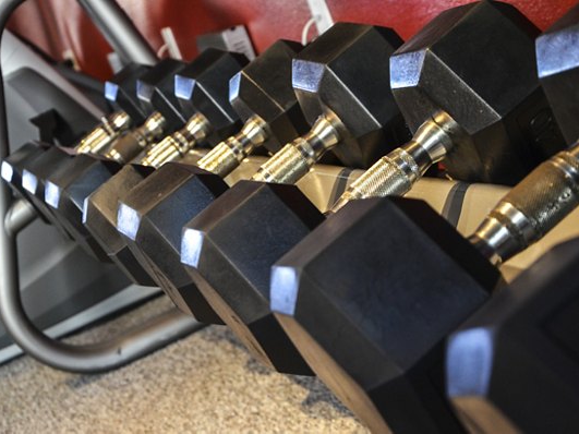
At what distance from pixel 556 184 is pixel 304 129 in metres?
0.41

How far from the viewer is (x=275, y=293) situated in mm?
410

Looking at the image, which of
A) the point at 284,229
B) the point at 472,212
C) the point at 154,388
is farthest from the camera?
the point at 154,388

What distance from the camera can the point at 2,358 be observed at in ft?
4.21

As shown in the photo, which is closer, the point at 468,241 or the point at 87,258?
the point at 468,241

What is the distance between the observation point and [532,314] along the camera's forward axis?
31cm

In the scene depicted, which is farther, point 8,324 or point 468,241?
point 8,324

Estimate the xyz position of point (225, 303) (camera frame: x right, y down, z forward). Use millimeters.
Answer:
(-41, 56, 526)

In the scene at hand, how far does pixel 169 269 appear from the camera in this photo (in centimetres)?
66

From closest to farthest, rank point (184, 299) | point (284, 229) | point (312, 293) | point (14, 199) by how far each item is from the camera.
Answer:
point (312, 293) < point (284, 229) < point (184, 299) < point (14, 199)

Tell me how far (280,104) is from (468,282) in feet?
1.53

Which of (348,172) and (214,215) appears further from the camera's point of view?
(348,172)

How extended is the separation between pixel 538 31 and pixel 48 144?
0.83 meters

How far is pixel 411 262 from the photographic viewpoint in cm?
37

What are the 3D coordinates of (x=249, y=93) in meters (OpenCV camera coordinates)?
(-0.04, -0.12, 0.81)

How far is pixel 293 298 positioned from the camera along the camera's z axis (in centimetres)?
39

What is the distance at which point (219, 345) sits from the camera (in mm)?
1037

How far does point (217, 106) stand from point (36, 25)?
129 centimetres

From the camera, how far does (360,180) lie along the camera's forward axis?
22.3 inches

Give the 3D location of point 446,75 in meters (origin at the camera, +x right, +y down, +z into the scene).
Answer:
(0.10, -0.09, 0.53)

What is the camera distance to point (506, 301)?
1.06ft

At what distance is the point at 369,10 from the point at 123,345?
1.80 feet

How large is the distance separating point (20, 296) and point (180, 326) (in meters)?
0.25
